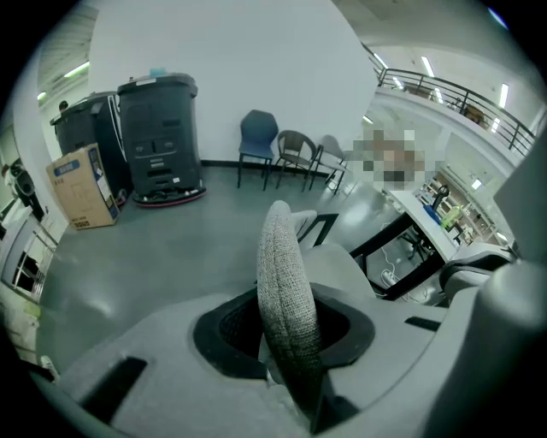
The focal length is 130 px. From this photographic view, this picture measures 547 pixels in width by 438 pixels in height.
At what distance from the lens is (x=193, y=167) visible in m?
0.97

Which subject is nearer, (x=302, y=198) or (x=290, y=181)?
(x=302, y=198)

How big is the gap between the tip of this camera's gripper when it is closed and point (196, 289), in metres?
0.84

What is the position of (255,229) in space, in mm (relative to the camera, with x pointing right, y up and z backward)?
(-189, -94, -1114)

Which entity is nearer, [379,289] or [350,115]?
[379,289]

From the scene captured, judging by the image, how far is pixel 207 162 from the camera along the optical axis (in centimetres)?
156.7

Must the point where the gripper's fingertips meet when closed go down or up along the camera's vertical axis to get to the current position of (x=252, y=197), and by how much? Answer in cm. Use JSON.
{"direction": "up", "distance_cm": 29.5}

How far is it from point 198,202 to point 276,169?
130.5 cm

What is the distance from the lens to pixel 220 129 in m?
1.33

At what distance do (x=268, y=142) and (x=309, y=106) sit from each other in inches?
30.78

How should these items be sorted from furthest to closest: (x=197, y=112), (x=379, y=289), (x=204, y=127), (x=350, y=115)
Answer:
1. (x=350, y=115)
2. (x=204, y=127)
3. (x=197, y=112)
4. (x=379, y=289)

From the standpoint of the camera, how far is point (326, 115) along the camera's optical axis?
60.43 inches

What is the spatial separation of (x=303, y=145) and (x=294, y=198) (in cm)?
89.2

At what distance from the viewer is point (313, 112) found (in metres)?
1.46

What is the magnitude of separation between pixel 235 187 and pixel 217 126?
2.661ft

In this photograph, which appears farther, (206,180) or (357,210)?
(357,210)

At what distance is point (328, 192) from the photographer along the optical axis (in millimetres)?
2045

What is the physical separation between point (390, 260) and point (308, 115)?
2200 millimetres

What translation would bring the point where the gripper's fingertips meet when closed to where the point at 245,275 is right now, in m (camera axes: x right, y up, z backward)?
(-0.225, -0.327, -0.714)

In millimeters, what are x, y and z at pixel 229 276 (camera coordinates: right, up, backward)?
(-317, -381, -783)

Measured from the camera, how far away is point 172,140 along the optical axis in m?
0.71

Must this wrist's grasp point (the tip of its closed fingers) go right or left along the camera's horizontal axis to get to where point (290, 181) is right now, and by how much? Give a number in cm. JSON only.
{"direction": "right", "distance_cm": 18.0}

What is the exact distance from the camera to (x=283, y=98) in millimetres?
1250

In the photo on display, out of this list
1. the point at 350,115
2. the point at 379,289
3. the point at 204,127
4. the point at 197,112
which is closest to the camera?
the point at 379,289

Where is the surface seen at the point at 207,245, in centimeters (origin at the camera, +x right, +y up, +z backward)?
(-52.0, -20.0, -87.7)

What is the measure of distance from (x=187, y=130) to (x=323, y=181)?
2170 mm

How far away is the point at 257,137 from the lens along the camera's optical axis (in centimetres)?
139.4
